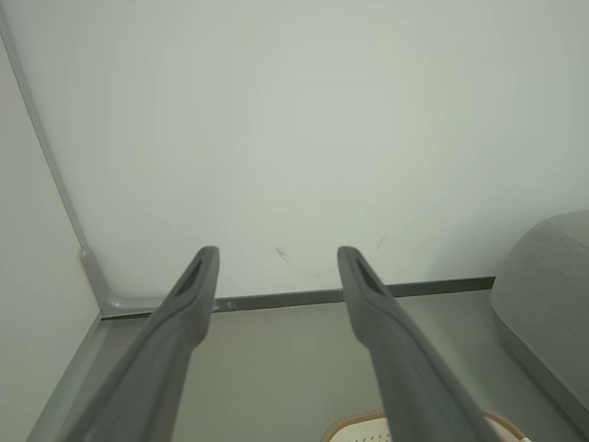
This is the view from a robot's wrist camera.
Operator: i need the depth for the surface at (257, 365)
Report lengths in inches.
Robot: 27.1 in
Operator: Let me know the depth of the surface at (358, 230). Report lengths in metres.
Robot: 0.794 m
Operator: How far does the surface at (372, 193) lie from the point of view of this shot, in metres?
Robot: 0.754 m
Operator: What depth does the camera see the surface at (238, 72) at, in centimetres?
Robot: 62.3 cm
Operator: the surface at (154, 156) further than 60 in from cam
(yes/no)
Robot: No
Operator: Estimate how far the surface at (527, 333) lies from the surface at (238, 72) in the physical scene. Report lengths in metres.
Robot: 0.793 m
